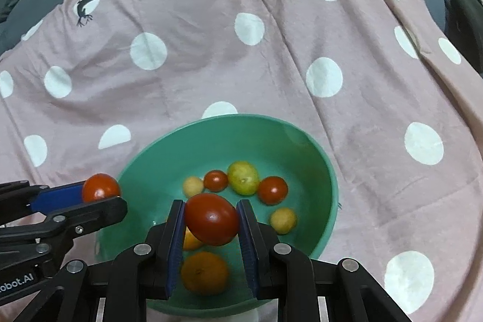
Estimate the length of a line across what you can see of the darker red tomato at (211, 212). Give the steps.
Real size ≈ 2.8 cm
Edges: (211, 193), (211, 246)
Size in the image = 246 − 193 = 53 px
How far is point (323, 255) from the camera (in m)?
0.19
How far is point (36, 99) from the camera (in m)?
0.39
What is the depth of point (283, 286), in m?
0.07
